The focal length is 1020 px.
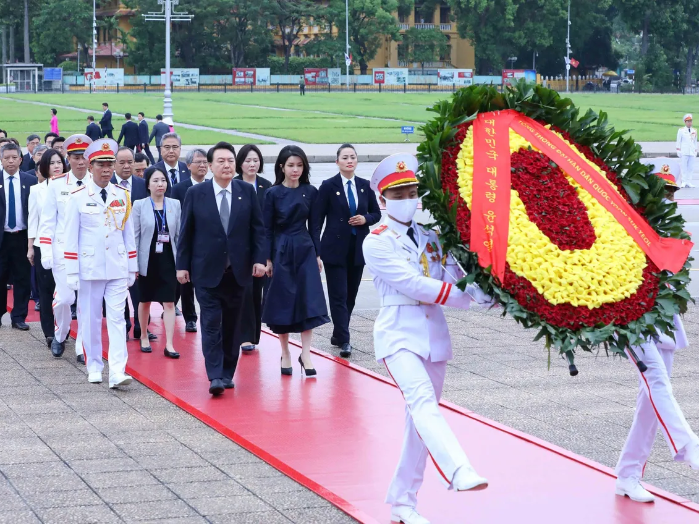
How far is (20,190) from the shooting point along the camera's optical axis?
11.1 metres

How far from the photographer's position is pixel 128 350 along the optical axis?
997 centimetres

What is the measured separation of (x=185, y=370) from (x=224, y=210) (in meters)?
1.62

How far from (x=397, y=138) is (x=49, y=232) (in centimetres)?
3022

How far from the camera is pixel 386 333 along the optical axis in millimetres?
5390

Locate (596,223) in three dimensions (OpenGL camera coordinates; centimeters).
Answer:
(127, 20, -527)

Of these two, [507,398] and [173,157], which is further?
[173,157]

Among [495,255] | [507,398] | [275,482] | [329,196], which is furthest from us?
[329,196]

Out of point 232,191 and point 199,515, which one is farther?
point 232,191

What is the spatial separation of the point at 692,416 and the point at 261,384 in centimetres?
345

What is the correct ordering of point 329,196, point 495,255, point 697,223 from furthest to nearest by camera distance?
1. point 697,223
2. point 329,196
3. point 495,255

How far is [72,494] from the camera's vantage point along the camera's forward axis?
585 cm

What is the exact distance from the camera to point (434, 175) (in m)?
5.22

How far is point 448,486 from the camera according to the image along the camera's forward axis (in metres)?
5.03

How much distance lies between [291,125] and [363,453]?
1569 inches

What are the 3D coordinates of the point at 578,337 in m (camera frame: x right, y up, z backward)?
(1.10, -0.36, -4.89)

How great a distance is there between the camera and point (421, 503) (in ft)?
18.9

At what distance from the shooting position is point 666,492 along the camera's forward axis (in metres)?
5.86

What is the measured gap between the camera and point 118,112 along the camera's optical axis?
53883 mm

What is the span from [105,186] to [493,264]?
14.9 ft

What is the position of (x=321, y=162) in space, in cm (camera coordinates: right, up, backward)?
(-85, 304, -3135)

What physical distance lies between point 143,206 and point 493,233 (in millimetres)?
5260
